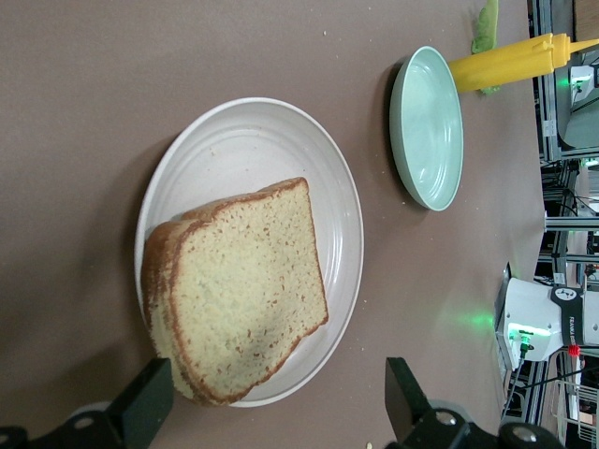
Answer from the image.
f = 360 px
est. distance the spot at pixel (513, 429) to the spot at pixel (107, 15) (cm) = 24.9
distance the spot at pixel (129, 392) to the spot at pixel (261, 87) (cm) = 23.8
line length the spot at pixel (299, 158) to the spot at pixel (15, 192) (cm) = 18.0
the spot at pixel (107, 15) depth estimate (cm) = 18.9
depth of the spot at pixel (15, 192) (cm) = 15.9
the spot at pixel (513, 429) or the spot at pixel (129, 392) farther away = spot at pixel (129, 392)
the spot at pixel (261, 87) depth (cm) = 28.8
